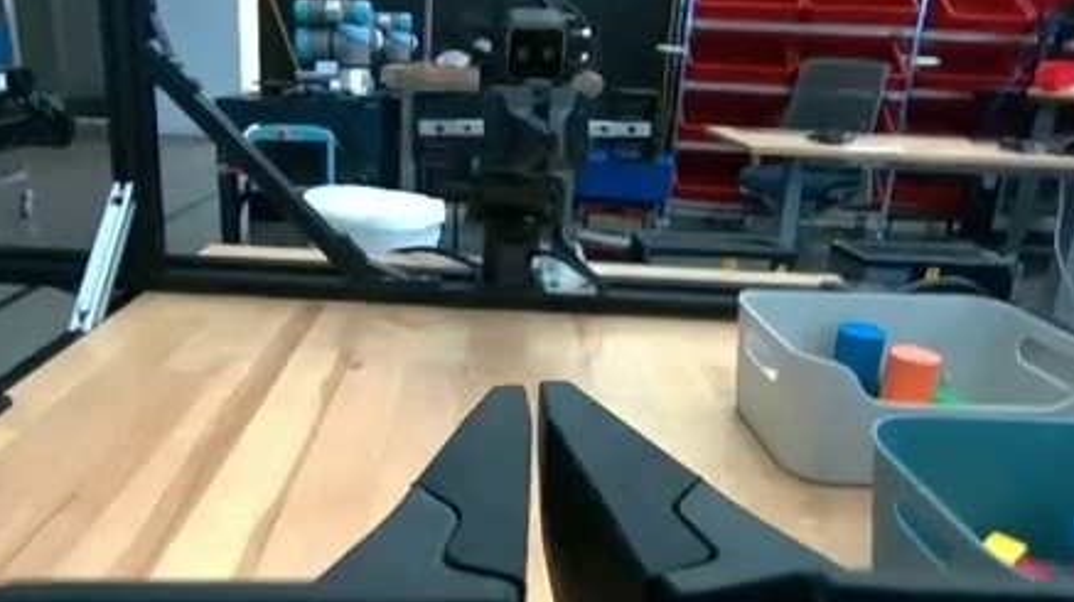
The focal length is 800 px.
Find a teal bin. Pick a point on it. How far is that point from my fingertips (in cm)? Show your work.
Where the fingertips would meet: pixel (525, 417), depth ≈ 10.9 cm
Teal bin: pixel (1011, 475), depth ≈ 38.4 cm
Ahead = object depth − fingertip depth = 38.4 − 10.9 = 27.5 cm
Right of the fingertips ≈ 26.5 cm
Down from the fingertips ≈ 7.6 cm
Distance = √(ahead² + right² + down²) = √(27.5² + 26.5² + 7.6²) = 38.9 cm
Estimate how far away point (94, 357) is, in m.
0.62
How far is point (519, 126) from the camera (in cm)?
54.4
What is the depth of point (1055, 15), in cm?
366.8
